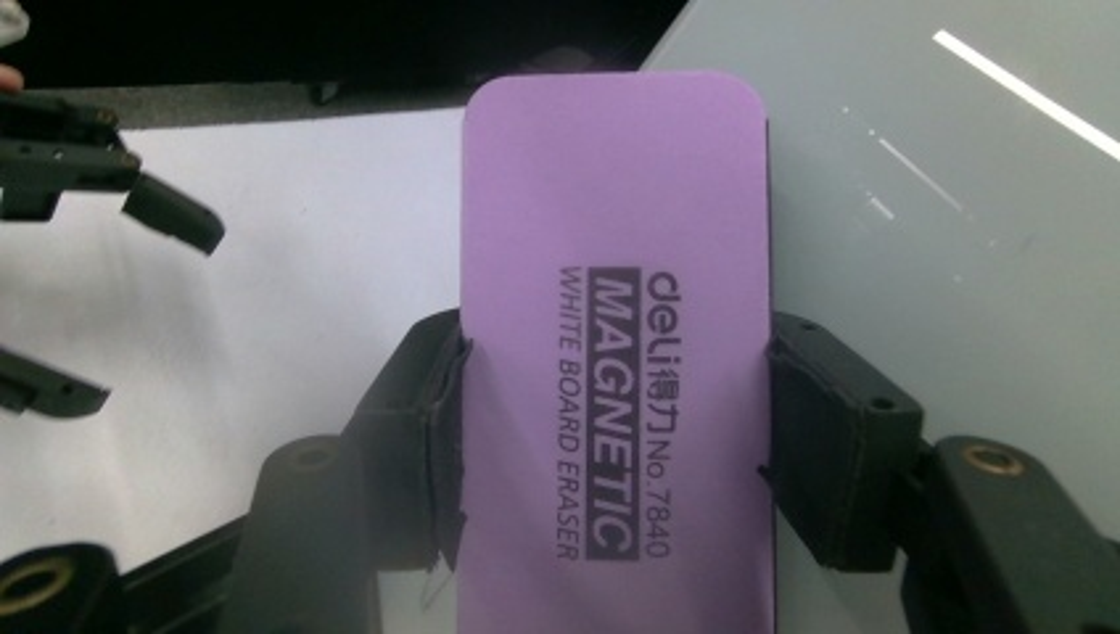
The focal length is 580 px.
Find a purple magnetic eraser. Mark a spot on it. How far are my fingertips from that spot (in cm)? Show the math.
Where the fingertips would meet: at (604, 350), depth ~ 11.2 cm
Purple magnetic eraser: at (619, 532), depth ~ 8.8 cm
Forward = object depth - fingertip depth = 8.8 - 11.2 = -2.4 cm
Right of the fingertips ~ 0.0 cm
Down from the fingertips ~ 2.7 cm
Straight-line distance = sqrt(forward**2 + right**2 + down**2) = sqrt((-2.4)**2 + 0.0**2 + 2.7**2) = 3.6 cm
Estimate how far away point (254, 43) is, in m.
1.241
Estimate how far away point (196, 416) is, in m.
0.272
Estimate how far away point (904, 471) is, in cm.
7.0
